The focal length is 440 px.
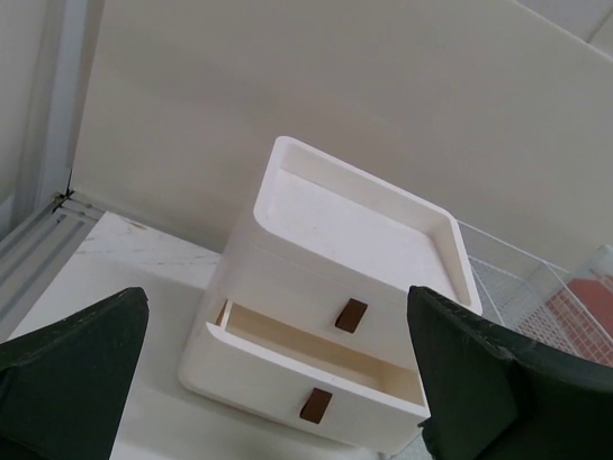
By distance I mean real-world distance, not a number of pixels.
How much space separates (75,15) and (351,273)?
1.862 ft

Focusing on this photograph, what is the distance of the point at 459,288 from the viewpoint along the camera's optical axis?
50.9 cm

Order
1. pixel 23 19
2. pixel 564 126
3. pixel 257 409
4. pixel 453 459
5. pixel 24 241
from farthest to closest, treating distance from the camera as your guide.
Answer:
1. pixel 564 126
2. pixel 24 241
3. pixel 23 19
4. pixel 257 409
5. pixel 453 459

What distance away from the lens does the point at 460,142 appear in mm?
701

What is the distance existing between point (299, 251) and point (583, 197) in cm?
57.7

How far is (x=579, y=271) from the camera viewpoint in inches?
29.82

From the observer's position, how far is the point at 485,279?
0.780m

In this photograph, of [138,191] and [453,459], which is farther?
[138,191]

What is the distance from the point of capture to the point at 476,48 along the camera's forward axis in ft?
2.075

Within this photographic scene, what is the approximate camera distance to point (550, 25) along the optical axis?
0.619 meters

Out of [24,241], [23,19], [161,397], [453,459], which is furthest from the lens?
[24,241]

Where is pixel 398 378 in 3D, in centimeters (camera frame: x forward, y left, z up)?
(51.1, -10.8, -17.4)

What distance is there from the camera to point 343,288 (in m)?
0.438

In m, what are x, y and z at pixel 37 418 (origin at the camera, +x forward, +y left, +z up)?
(0.083, 0.053, -0.037)

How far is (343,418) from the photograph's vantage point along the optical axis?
17.77 inches

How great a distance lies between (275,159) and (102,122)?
0.349 m

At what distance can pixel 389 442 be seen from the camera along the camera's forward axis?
18.60 inches

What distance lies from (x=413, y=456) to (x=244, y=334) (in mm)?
326

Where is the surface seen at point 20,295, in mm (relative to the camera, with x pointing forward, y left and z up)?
(539, 363, -83)

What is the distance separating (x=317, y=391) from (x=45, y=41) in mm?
628

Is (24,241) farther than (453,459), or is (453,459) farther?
(24,241)

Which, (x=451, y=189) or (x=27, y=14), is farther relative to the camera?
(x=451, y=189)

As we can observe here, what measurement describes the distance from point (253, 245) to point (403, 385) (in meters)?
0.248
